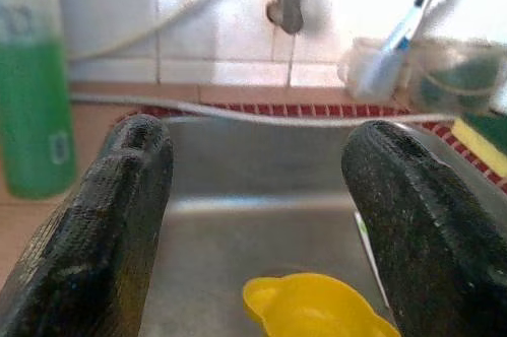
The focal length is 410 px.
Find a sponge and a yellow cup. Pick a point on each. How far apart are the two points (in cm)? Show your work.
Sponge: at (505, 142), depth ≈ 43.2 cm
Yellow cup: at (313, 316), depth ≈ 40.6 cm
Offset across the image ≈ 27.0 cm
Depth offset = 43.2 - 40.6 = 2.6 cm
Distance = √(offset across the image² + depth offset²) = √(27.0² + 2.6²) = 27.1 cm
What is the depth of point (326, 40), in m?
0.580
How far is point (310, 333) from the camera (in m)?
0.390
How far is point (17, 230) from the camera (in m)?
0.304
